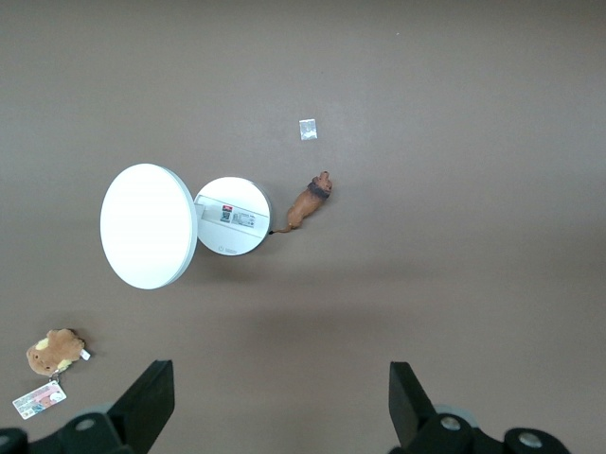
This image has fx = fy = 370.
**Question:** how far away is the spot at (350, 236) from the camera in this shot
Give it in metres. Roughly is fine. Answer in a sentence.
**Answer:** Relative to the camera, the spot at (350, 236) sits at a depth of 0.58 m.

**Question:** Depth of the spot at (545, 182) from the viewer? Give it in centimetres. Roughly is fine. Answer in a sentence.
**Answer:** The range from the camera to the spot at (545, 182) is 56 cm.

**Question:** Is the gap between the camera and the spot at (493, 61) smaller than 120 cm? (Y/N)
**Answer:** Y

